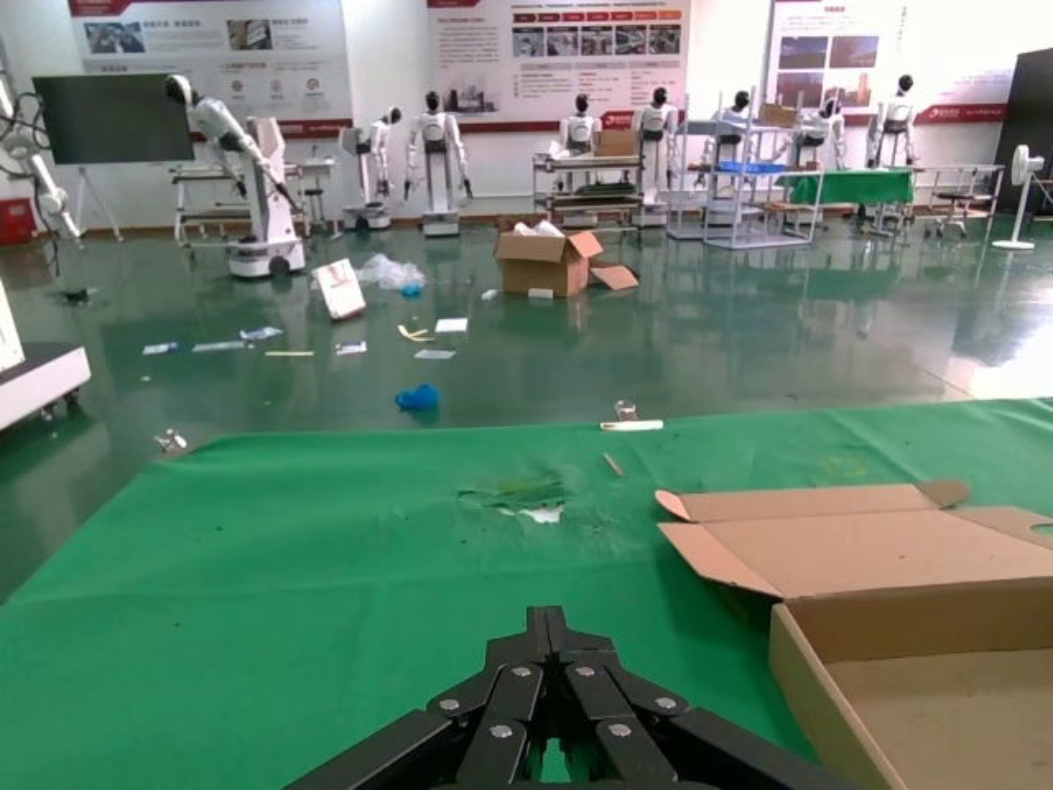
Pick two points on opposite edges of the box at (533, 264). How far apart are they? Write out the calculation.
Physical size ~ 54.7 cm
Opposite edges: (502, 264), (588, 264)
Apparent size = 588 - 502 = 86 px
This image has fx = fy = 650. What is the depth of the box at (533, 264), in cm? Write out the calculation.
Distance from the camera = focal length * physical size / apparent size = 650 * 54.7 / 86 = 413.4 cm
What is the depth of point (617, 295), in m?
4.132
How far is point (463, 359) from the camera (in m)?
3.158
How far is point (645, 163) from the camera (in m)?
5.204
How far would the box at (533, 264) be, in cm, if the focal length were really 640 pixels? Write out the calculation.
Distance from the camera = focal length * physical size / apparent size = 640 * 54.7 / 86 = 407.1 cm
